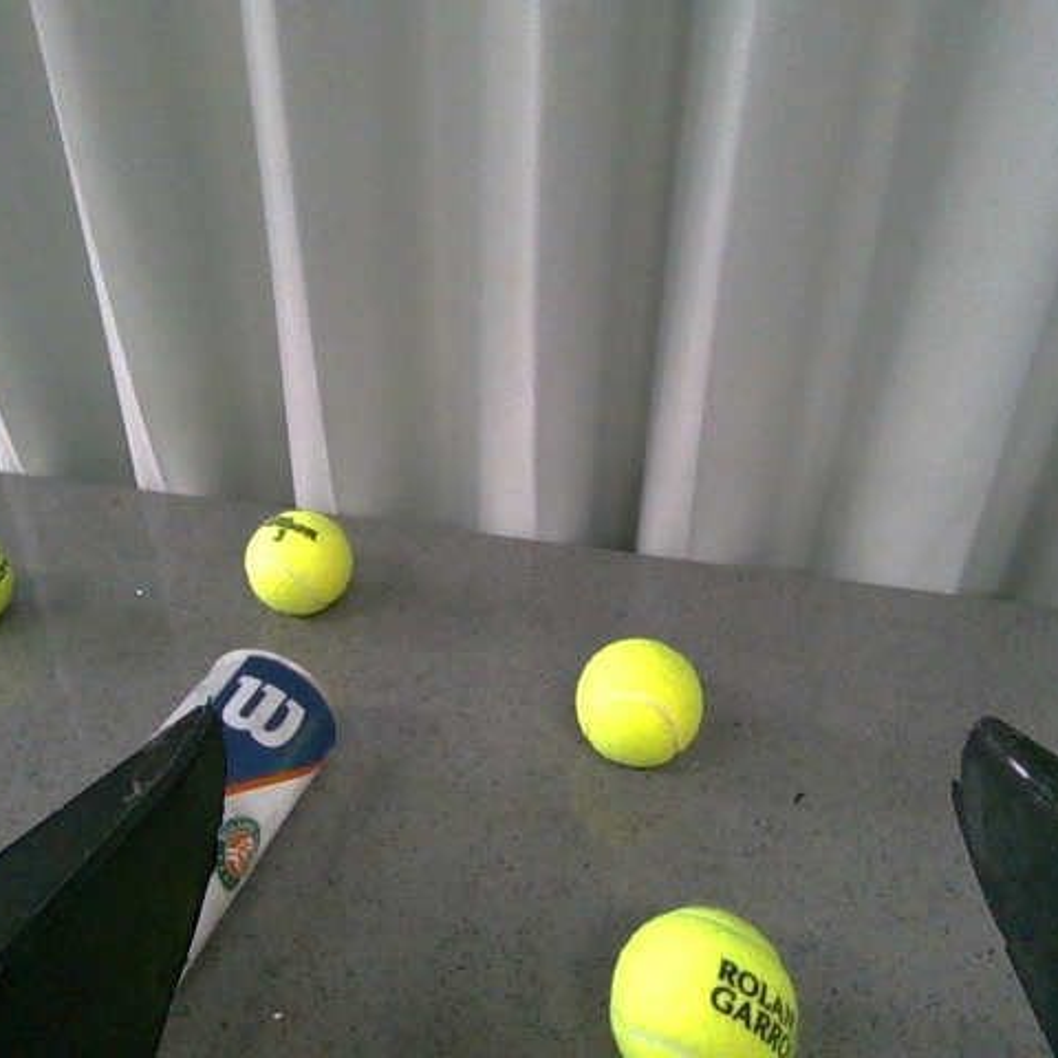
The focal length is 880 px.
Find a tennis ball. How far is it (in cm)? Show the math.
Pixel: (704, 990)
Edge pixels: (613, 981), (790, 981)
Apparent span = 790 - 613 = 177 px
Actual span ≈ 6.4 cm
Distance from the camera = focal length * actual span / apparent span = 880 * 6.4 / 177 = 31.8 cm
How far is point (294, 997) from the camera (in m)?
0.362
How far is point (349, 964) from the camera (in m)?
0.376
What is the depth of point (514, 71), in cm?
51.3
